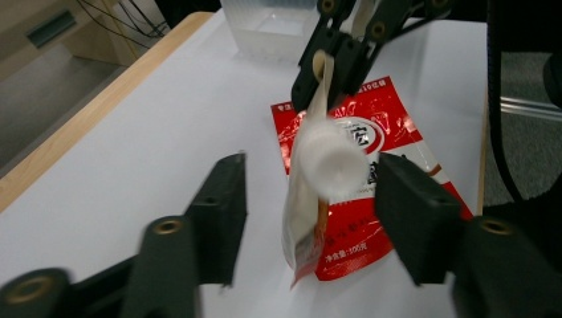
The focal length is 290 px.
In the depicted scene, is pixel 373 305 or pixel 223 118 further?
pixel 223 118

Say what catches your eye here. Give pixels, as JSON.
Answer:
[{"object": "white screw cap", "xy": [330, 159]}]

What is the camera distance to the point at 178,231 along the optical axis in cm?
6.6

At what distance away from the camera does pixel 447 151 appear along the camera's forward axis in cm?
31.6

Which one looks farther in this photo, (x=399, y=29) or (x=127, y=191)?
(x=127, y=191)

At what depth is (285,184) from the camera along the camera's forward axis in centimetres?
31.8

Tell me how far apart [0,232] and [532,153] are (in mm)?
1370

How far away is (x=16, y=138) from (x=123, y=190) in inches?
59.58

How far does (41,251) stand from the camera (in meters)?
0.307

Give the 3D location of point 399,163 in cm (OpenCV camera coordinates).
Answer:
(3.9, 0.1, 9.4)

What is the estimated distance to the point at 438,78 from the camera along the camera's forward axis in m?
0.387

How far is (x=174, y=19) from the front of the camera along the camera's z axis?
54.13 inches

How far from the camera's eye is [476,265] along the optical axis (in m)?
0.057

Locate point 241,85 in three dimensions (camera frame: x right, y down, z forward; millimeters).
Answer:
(-60, -111, 435)

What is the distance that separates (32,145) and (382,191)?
173.7 centimetres

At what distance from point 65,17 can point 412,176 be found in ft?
5.366

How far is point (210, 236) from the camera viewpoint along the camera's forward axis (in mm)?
73

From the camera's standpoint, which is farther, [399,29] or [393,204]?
[399,29]
